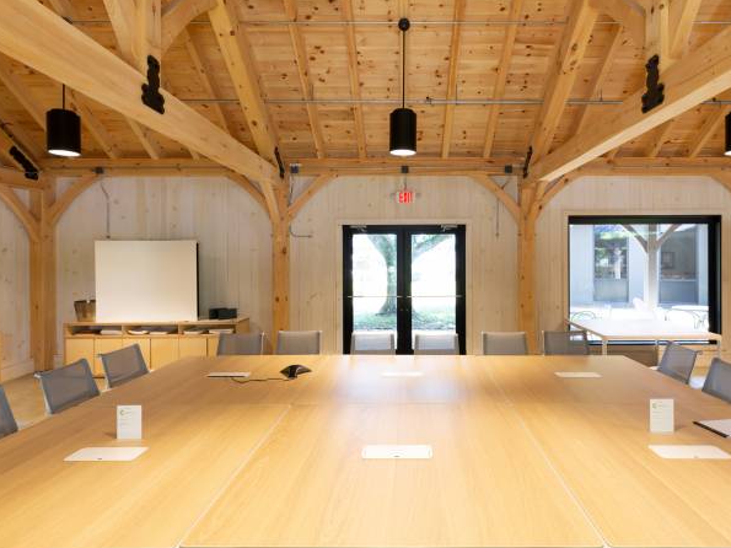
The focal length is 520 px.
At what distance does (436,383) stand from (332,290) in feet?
14.0

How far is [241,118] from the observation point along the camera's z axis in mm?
6757

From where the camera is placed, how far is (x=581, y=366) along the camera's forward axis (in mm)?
4007

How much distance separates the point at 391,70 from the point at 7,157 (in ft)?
17.5

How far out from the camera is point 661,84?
3.19m

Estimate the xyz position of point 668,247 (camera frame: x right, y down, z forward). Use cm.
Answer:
(466, -41, 755)

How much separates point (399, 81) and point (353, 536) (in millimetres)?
5325

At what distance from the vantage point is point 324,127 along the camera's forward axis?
677cm

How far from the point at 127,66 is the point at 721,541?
3687mm

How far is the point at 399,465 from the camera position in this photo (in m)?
2.15

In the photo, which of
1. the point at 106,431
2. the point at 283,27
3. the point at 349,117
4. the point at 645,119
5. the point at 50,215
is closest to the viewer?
the point at 106,431

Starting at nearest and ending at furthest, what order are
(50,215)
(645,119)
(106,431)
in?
(106,431) < (645,119) < (50,215)

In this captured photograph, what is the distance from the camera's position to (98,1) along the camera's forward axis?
5.15 m

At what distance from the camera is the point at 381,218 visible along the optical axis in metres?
7.63

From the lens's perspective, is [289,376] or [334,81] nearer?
[289,376]

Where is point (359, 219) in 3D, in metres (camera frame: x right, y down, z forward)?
(-0.07, -0.81, 7.64)

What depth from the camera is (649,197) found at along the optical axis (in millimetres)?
7378

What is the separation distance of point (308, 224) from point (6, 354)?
4.36 meters

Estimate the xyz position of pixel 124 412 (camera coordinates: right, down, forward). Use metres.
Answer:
(-1.16, 0.67, 2.63)

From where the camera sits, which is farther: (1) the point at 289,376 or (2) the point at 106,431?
(1) the point at 289,376

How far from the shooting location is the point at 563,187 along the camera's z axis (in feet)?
24.1

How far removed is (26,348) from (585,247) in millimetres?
8252

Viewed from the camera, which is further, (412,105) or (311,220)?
(311,220)
